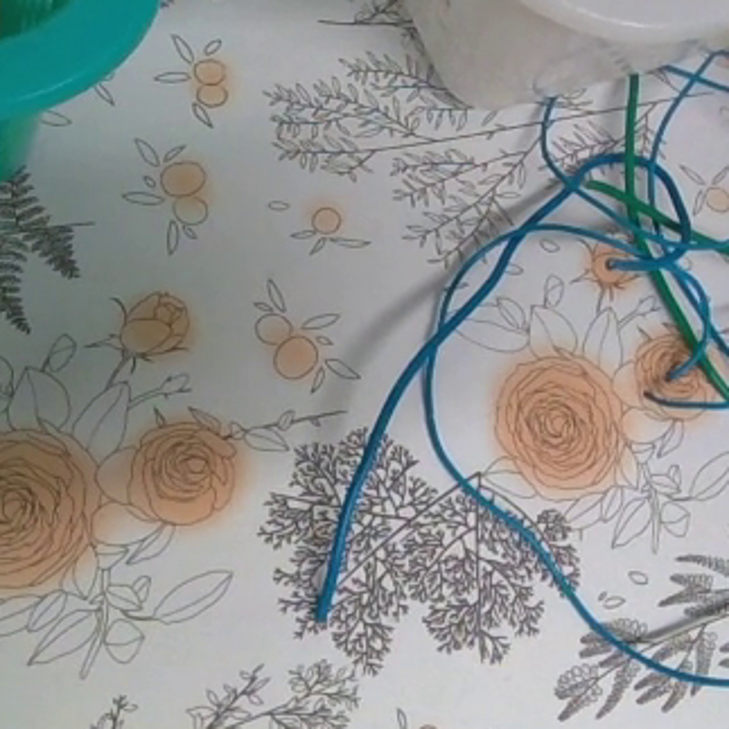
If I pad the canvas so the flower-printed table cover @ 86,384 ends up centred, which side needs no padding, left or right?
Right.
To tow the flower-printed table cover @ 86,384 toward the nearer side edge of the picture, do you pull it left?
Yes.
